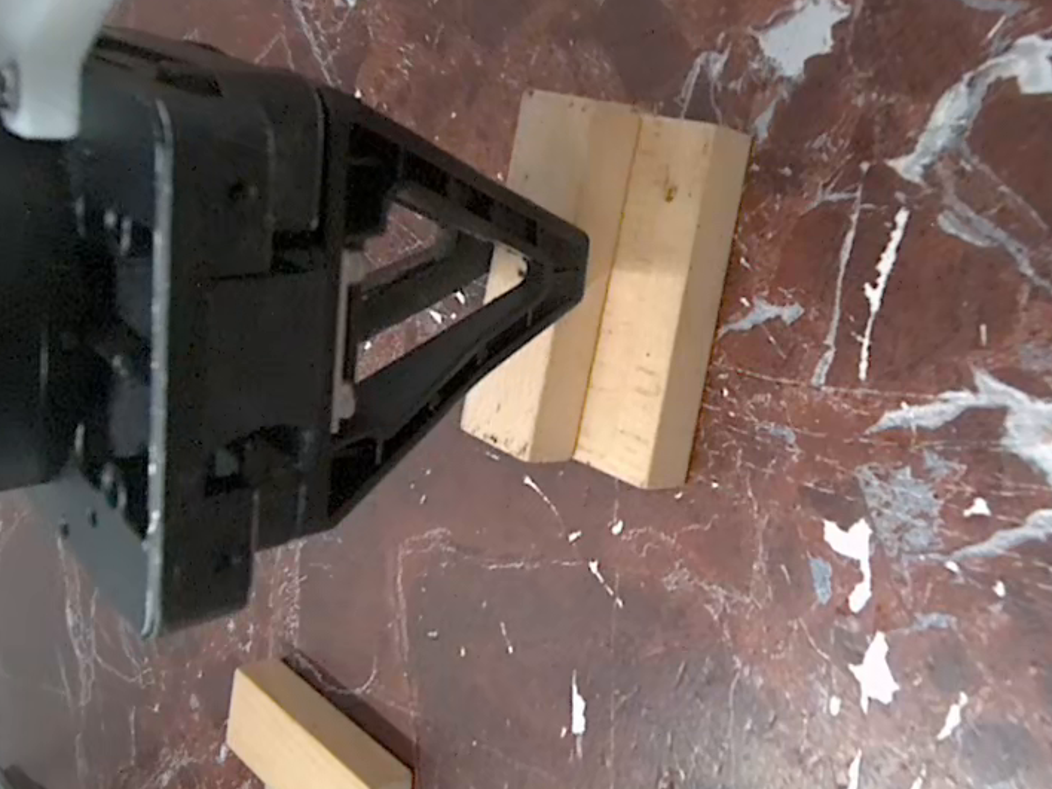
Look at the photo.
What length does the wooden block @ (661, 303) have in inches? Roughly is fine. 3
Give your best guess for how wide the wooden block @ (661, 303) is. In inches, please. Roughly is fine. 1
